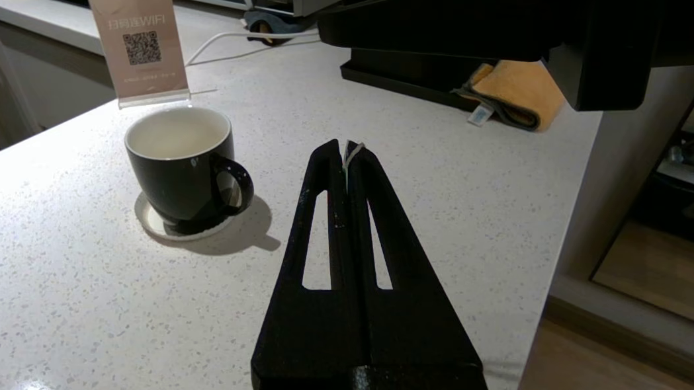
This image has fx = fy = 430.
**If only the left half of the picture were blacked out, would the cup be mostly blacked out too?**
yes

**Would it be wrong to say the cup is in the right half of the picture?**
yes

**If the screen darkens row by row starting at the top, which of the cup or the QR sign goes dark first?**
the QR sign

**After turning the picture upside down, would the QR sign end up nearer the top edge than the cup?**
no

